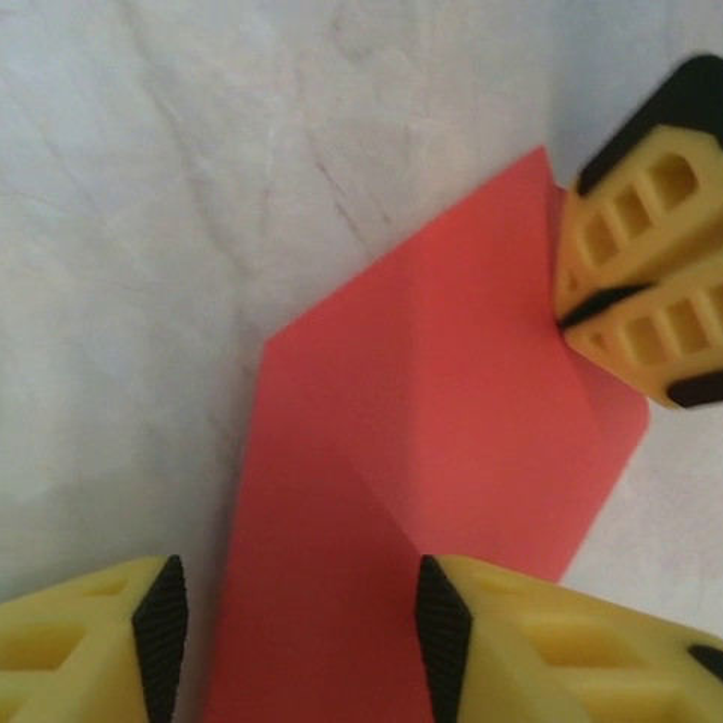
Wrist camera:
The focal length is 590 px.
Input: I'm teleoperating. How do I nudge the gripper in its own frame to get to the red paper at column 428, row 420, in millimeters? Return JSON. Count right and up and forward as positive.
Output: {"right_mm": 28, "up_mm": 4, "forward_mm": 43}
